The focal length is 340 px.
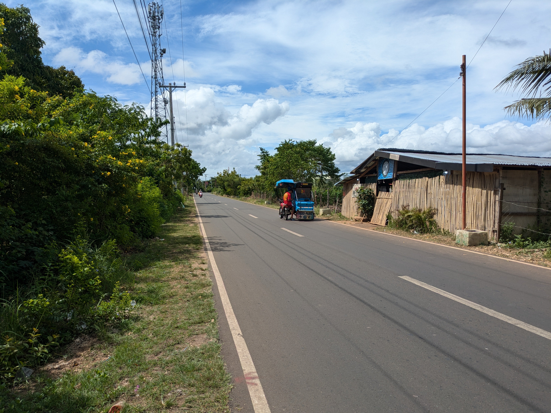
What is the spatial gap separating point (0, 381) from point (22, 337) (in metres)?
0.68

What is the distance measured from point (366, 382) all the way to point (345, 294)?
281 cm

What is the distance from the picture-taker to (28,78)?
19.2 metres

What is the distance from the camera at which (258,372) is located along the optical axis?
3.64 metres

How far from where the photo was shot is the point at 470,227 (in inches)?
501

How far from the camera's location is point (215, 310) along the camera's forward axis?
5480 mm

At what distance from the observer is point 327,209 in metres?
26.1

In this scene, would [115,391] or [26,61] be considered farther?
[26,61]

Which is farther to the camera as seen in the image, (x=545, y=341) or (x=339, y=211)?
(x=339, y=211)

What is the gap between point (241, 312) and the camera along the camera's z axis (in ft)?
17.7

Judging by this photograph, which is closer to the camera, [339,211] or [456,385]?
[456,385]

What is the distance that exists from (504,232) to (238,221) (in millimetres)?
13660

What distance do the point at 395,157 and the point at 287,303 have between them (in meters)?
13.7

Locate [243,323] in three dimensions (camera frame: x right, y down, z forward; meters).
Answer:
(-0.46, 1.69, 4.99)

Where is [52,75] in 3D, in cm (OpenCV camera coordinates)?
(-1416, -832, 2184)

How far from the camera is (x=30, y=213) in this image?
6.20 m

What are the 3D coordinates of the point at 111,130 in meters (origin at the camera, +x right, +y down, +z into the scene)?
(-5.43, -2.54, 11.41)

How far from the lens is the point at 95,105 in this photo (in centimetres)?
1163

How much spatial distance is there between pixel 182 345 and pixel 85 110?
9.69 meters

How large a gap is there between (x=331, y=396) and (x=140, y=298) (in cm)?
399

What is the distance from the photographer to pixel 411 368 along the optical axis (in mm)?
3674

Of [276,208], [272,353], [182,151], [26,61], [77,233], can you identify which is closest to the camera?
[272,353]

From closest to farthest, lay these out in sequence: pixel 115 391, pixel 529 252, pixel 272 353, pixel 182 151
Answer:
1. pixel 115 391
2. pixel 272 353
3. pixel 529 252
4. pixel 182 151
